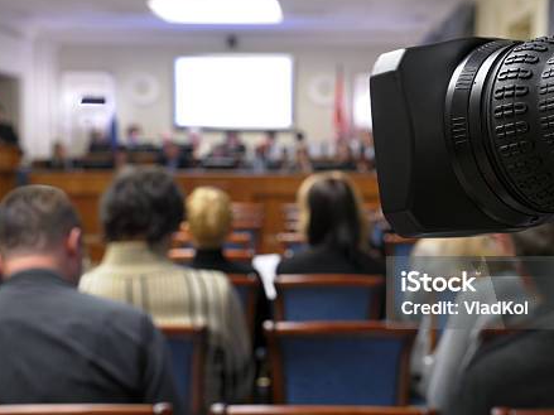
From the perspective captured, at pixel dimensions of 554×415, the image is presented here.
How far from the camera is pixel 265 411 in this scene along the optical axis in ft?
4.12

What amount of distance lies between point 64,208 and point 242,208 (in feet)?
17.0

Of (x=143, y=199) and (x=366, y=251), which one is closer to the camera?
(x=143, y=199)

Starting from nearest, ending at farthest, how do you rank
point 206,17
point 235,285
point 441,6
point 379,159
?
point 379,159 < point 235,285 < point 441,6 < point 206,17

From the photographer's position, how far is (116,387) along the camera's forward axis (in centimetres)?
151

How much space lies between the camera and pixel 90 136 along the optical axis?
111 cm

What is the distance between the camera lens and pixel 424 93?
21.3 inches

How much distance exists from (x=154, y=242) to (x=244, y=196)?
5.30 metres

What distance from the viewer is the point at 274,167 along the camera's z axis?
8017mm

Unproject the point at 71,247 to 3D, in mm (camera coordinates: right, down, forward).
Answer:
(-333, 65, 1401)

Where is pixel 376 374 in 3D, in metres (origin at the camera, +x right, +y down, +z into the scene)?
(0.22, 0.38, 1.92)

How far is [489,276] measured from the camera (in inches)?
23.5

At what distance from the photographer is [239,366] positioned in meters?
2.19

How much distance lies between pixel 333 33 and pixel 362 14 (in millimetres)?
2053

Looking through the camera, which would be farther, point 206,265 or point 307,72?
point 307,72

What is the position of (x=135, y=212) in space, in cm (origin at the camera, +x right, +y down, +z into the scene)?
(-32, 1, 198)

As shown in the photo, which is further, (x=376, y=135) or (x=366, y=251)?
(x=366, y=251)

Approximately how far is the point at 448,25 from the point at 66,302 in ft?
16.5

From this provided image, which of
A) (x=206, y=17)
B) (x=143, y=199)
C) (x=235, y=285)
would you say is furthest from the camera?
(x=206, y=17)

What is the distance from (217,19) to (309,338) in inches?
336

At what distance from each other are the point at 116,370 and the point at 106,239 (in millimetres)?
541

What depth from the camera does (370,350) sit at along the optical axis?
6.20 feet

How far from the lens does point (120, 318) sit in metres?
1.51
